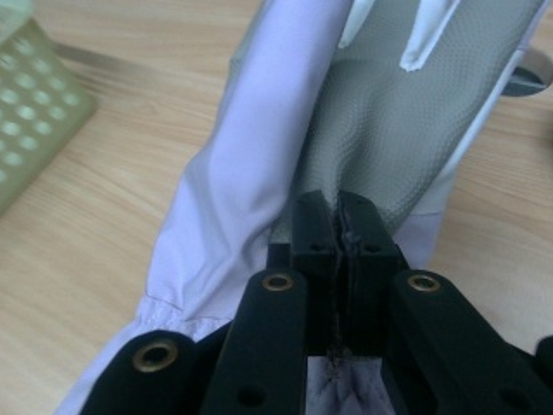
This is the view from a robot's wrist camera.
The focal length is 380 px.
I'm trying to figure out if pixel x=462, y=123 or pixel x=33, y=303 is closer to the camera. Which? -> pixel x=462, y=123
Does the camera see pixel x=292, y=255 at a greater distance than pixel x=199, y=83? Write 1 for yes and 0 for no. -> 0
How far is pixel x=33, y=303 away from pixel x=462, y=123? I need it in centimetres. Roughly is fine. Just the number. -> 25
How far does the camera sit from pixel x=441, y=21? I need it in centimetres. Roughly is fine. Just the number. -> 13
